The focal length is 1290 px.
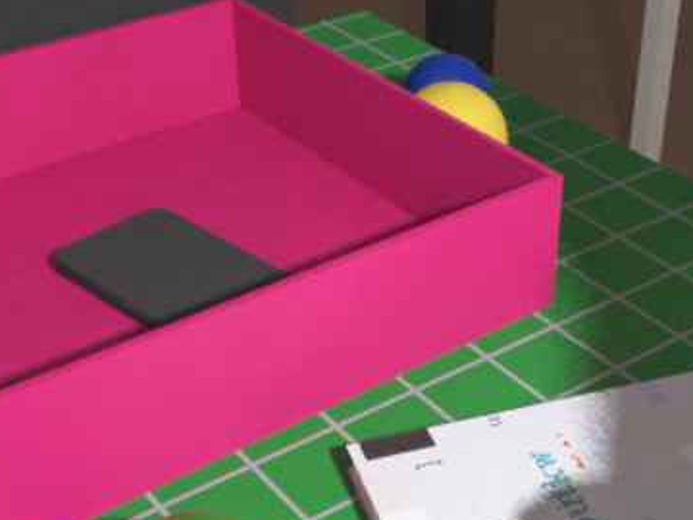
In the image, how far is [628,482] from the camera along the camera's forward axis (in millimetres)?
523

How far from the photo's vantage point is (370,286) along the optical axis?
1.888 feet

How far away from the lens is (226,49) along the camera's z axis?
0.84 m

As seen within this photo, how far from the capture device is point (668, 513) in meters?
0.51

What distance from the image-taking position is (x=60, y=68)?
778 millimetres

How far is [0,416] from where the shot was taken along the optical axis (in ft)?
1.60

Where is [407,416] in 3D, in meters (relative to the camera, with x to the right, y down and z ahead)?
(0.028, 0.072, 0.587)

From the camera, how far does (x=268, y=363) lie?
1.830ft

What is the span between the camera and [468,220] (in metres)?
0.60

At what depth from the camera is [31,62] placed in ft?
2.51
